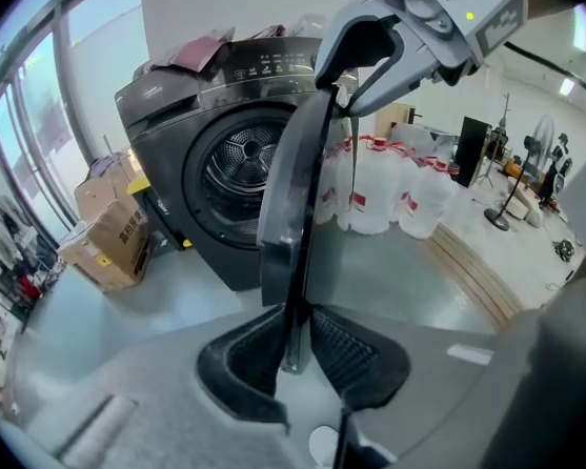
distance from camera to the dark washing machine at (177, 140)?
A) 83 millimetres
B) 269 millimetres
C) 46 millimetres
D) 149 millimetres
B
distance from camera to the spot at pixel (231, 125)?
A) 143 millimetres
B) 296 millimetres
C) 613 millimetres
B
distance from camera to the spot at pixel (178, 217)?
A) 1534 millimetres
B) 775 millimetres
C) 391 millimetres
C
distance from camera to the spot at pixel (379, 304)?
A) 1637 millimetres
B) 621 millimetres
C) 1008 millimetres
B
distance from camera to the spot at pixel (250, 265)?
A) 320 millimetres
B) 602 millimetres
B
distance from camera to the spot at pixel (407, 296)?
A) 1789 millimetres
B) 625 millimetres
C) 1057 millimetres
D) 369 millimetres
B
